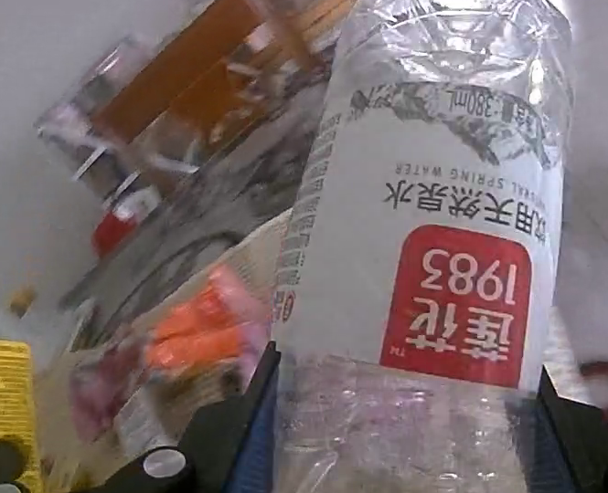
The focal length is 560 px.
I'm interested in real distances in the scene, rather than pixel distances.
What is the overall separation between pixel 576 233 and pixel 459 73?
133.7 cm

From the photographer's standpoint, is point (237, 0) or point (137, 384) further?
point (237, 0)

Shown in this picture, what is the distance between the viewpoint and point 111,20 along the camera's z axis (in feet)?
6.985

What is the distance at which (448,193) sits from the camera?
93mm

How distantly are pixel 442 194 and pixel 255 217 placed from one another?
1.804 ft

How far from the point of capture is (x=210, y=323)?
0.453 meters

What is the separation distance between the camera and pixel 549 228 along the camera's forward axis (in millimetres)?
99

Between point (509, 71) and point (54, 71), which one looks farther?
point (54, 71)

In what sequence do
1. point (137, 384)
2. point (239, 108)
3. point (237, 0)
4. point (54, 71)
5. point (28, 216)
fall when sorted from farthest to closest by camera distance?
point (54, 71)
point (28, 216)
point (239, 108)
point (237, 0)
point (137, 384)

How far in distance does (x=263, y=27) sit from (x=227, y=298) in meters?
0.572

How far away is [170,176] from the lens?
103.3 cm

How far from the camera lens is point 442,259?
0.091 meters

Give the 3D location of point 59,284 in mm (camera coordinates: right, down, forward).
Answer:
(-563, 90, 1205)

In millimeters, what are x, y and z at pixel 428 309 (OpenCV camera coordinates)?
(20, 10, 90)

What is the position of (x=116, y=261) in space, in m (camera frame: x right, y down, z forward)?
(-0.338, 0.029, 0.973)

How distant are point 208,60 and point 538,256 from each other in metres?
0.902

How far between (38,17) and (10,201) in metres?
0.850

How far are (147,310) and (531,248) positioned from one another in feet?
2.154

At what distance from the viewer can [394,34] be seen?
109 millimetres

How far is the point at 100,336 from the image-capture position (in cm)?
79.5

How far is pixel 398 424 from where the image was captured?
8.9 cm

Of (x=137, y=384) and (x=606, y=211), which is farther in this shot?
(x=606, y=211)

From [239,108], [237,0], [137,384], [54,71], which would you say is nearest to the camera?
[137,384]
